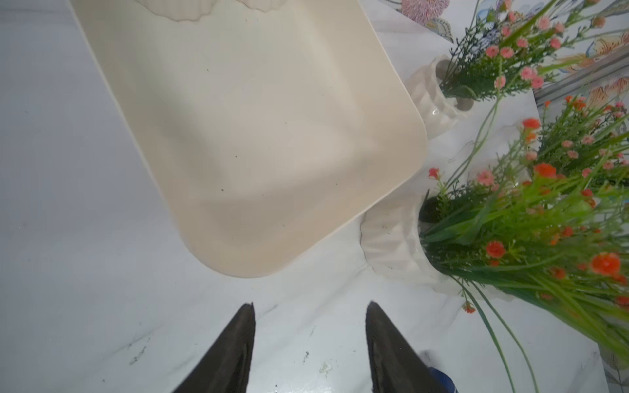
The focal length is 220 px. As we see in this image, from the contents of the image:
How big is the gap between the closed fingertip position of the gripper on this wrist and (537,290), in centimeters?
13.4

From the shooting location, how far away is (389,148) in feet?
0.914

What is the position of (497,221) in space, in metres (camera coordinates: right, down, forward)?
(0.124, 0.019, 0.147)

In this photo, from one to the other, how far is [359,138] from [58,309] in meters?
0.324

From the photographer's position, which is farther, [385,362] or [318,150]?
[318,150]

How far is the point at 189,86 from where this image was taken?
228 millimetres

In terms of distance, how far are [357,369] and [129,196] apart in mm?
272

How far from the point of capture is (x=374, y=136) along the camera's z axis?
29.5 cm

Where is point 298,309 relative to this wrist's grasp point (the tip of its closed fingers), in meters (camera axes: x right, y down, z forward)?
(-0.013, 0.062, 0.129)

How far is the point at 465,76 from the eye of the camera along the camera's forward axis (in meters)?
0.243

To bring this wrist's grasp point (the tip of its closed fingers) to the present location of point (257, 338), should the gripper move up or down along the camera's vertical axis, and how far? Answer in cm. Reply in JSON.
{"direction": "down", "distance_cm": 7.7}

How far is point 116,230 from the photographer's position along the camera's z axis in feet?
0.595

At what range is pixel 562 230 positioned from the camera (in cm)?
12.8

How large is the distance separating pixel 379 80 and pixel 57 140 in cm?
30.9

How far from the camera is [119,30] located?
0.215 metres

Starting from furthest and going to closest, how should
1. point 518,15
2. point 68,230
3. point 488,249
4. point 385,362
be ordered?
point 518,15 → point 68,230 → point 488,249 → point 385,362

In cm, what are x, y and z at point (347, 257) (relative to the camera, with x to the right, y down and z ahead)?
(4.2, 7.2, 25.9)

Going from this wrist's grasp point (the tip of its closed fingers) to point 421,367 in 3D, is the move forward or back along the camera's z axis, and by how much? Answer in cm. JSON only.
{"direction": "back", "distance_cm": 3.4}

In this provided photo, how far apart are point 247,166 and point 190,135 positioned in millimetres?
60

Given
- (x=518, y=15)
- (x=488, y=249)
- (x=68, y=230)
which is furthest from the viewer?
(x=518, y=15)

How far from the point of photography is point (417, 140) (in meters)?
0.246

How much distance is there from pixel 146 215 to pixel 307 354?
19.3 centimetres

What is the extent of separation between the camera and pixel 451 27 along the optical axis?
441 mm

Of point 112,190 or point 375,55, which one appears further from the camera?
point 375,55

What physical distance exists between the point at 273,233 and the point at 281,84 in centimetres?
17.1

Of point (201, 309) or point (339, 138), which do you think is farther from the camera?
point (339, 138)

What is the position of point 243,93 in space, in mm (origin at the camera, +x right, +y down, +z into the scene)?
(-77, -104, 249)
